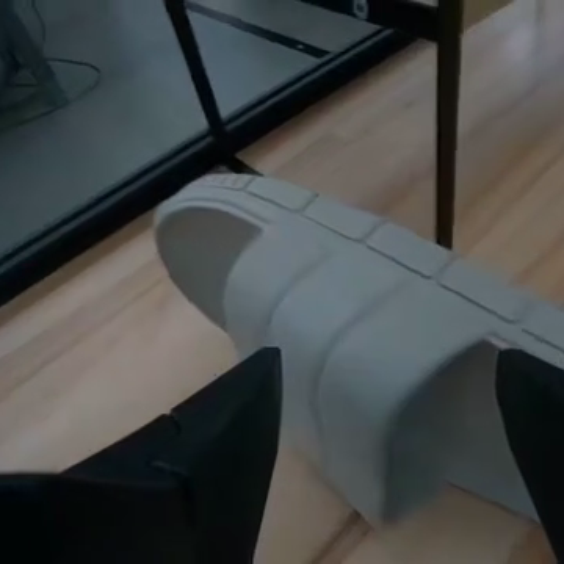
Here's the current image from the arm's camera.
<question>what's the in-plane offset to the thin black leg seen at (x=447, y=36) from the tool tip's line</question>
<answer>Right 0.022 metres / up 0.075 metres.</answer>
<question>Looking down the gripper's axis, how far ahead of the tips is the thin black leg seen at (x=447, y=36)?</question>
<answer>0.079 metres.</answer>
